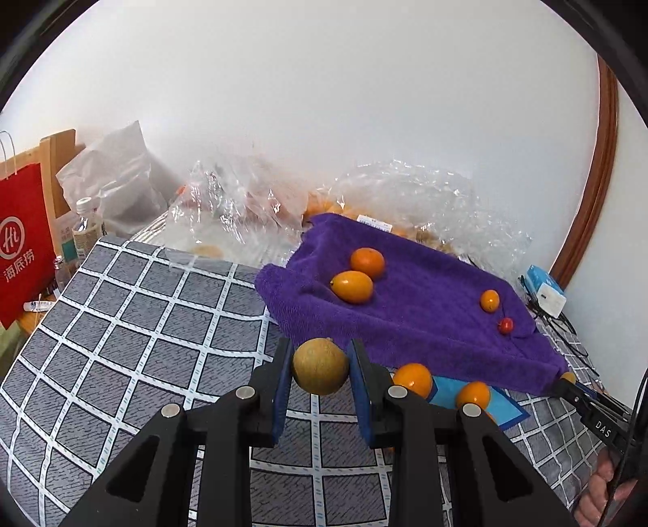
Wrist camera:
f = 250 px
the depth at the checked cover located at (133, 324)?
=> approximately 157 millimeters
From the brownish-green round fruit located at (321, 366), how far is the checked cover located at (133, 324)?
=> approximately 161 millimeters
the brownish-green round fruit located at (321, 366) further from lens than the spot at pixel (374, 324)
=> no
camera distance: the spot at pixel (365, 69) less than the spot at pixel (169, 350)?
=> no
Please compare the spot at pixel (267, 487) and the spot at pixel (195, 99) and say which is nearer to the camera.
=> the spot at pixel (267, 487)
